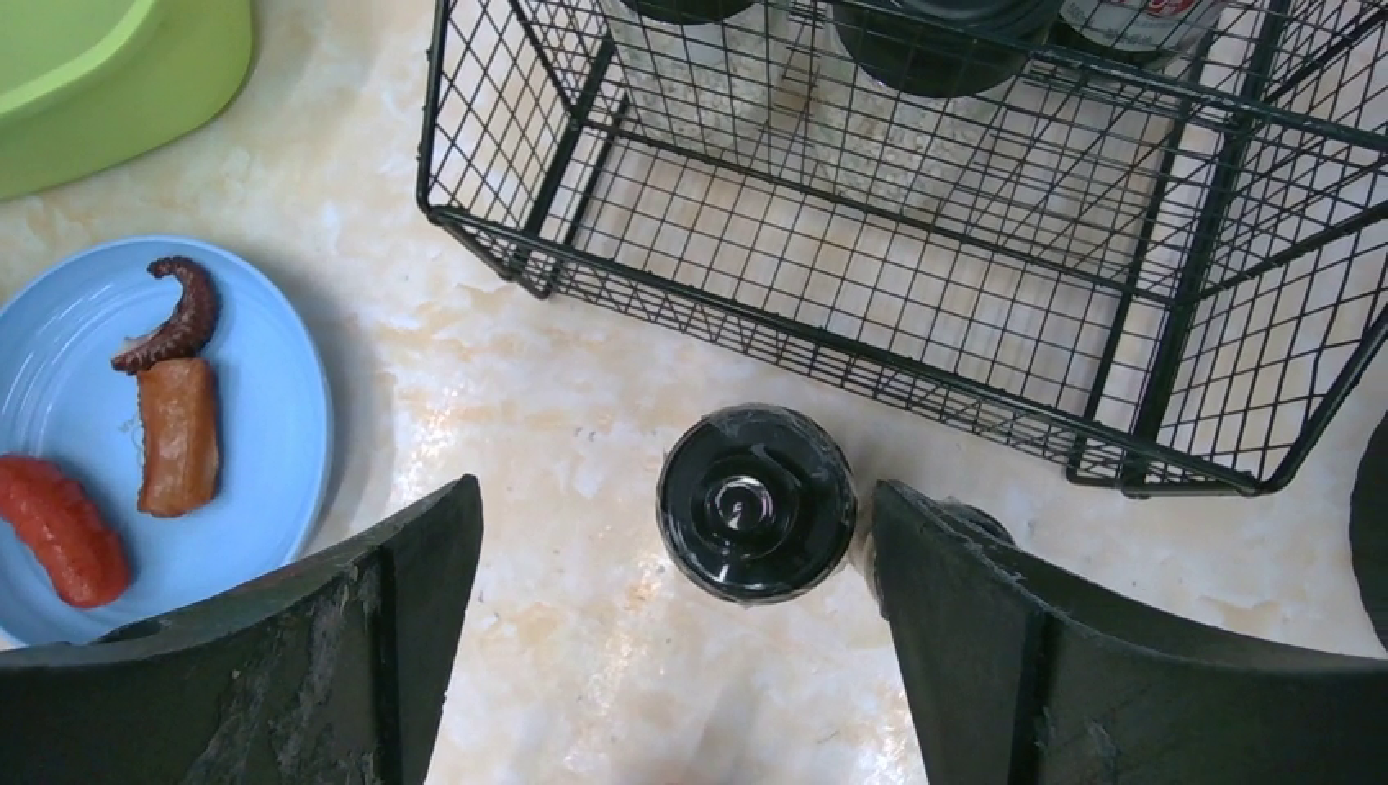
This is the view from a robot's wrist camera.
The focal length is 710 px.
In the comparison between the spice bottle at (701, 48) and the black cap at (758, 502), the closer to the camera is the black cap.
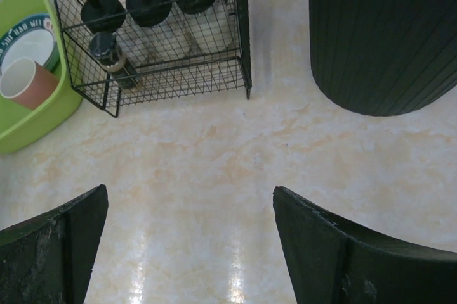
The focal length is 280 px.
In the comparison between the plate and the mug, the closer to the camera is the mug.
